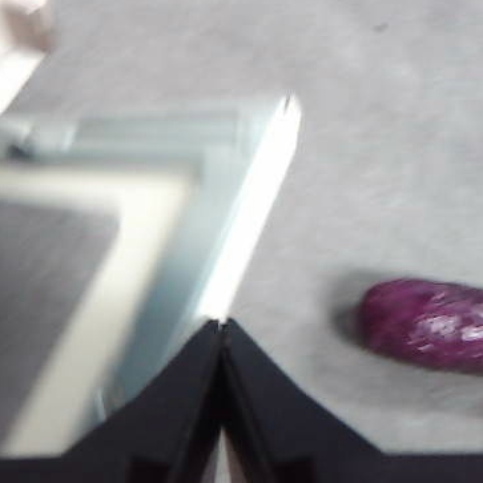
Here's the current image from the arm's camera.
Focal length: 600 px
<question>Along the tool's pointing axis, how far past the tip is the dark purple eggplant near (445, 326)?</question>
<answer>0.122 m</answer>
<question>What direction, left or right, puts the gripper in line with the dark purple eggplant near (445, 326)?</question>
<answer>right</answer>
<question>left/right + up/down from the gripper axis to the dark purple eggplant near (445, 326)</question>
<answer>right by 0.095 m; down by 0.064 m</answer>
